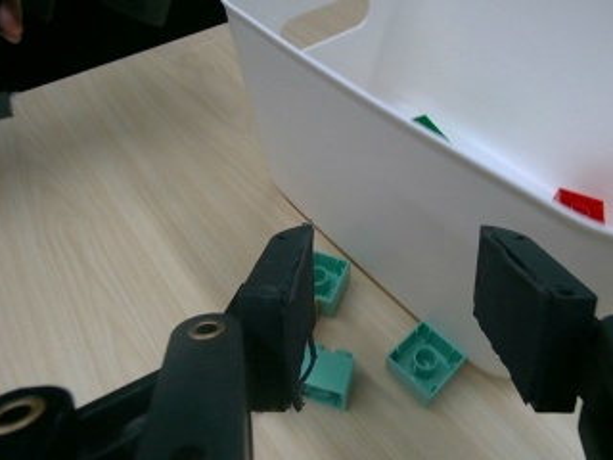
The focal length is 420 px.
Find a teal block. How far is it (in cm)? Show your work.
Position in the image: (426, 359)
Edge pixels: (404, 384), (446, 339)
Span in pixels = sqrt((446 - 404)^2 + (384 - 339)^2) = 62 px
Actual span ≈ 3.4 cm
Depth = focal length * actual span / span in pixels = 420 * 3.4 / 62 = 23.0 cm
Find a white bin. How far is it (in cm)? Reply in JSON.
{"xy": [589, 96], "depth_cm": 27.4}
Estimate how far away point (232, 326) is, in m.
0.068
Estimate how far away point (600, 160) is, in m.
0.289
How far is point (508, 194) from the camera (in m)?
0.136
